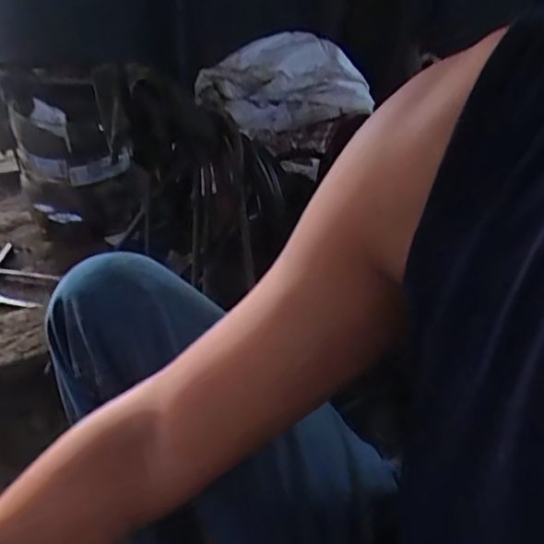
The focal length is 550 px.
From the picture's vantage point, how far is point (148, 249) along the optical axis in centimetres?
104.0

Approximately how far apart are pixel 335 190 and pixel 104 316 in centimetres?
23.9

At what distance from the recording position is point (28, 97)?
0.989 m

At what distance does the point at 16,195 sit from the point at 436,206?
1.235 m

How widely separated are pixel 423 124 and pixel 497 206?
54mm

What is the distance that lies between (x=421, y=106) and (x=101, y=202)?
94.4 centimetres

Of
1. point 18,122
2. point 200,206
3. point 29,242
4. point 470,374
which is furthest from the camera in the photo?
point 29,242

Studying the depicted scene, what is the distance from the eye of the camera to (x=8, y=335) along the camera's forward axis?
2.903 ft

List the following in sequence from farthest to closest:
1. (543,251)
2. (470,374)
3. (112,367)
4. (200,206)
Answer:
(200,206) → (112,367) → (470,374) → (543,251)

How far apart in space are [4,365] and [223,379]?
63.7cm

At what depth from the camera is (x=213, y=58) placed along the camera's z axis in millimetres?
1567

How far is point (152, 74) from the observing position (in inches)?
27.54

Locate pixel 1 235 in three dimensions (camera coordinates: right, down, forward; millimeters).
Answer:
(-580, -78, 1177)

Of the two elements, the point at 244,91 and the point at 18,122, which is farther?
the point at 244,91

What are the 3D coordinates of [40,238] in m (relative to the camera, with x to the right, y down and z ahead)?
(-0.503, -0.073, 1.192)

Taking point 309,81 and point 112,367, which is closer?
point 112,367

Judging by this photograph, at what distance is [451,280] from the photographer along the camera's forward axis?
0.244 metres

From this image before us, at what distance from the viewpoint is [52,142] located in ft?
3.445

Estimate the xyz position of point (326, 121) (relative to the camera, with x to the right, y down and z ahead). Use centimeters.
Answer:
(11.6, -32.0, 116.5)

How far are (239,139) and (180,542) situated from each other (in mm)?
518

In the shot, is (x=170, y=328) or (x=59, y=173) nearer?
(x=170, y=328)

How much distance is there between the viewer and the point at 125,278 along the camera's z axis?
459 mm

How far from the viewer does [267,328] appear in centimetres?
31.9
